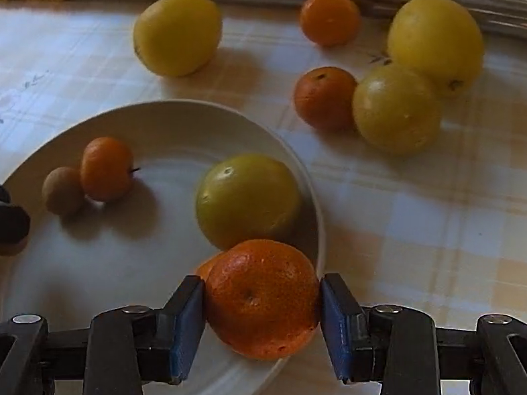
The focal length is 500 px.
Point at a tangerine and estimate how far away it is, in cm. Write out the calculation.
Location: (261, 289)
Opposite edges: (260, 359), (263, 239)
Size in the image = sqrt((263 - 260)**2 + (359 - 239)**2) = 120 px
Real size ~ 3.3 cm
Depth = focal length * real size / size in the image = 500 * 3.3 / 120 = 13.8 cm
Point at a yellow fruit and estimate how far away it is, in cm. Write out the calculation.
Location: (179, 32)
Opposite edges: (133, 34), (220, 34)
Size in the image = 220 - 133 = 87 px
Real size ~ 5.8 cm
Depth = focal length * real size / size in the image = 500 * 5.8 / 87 = 33.3 cm
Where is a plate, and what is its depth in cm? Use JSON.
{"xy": [123, 253], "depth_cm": 25.4}
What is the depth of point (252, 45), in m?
0.347
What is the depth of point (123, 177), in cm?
26.3
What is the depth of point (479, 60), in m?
0.252
